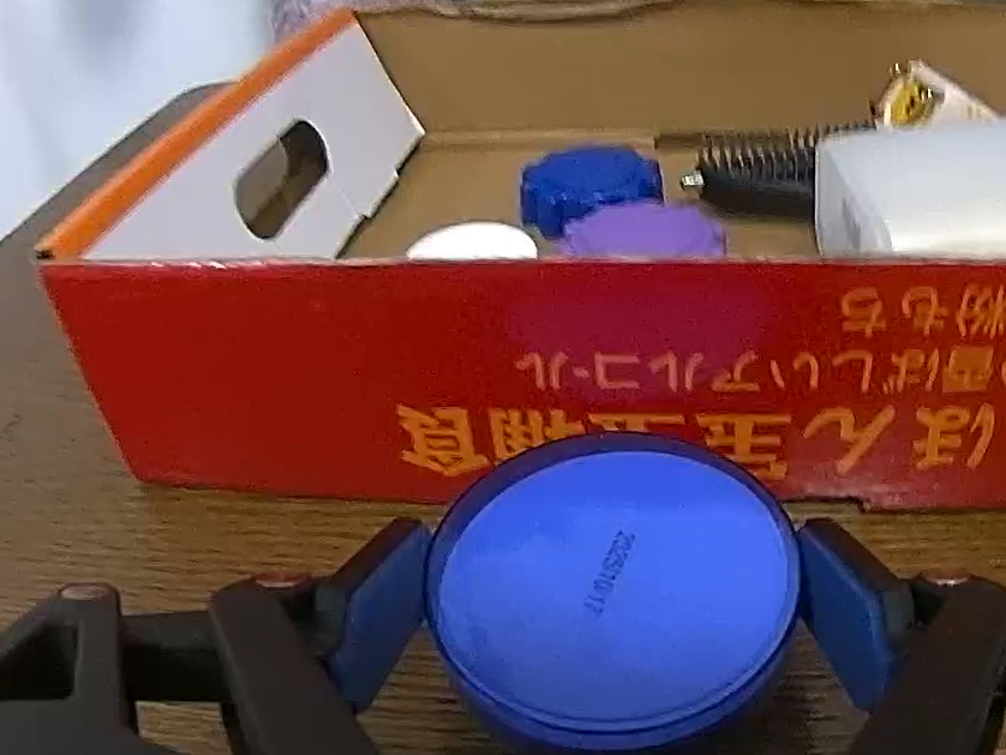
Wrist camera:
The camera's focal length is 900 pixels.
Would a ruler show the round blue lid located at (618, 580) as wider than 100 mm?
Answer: No
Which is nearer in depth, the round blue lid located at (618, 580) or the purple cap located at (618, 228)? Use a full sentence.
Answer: The nearer to the camera, of the round blue lid located at (618, 580) and the purple cap located at (618, 228), is the round blue lid.
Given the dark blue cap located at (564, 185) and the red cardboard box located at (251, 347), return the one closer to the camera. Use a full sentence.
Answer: Comparing how far the dark blue cap located at (564, 185) and the red cardboard box located at (251, 347) are from the camera, the nearer is the red cardboard box.
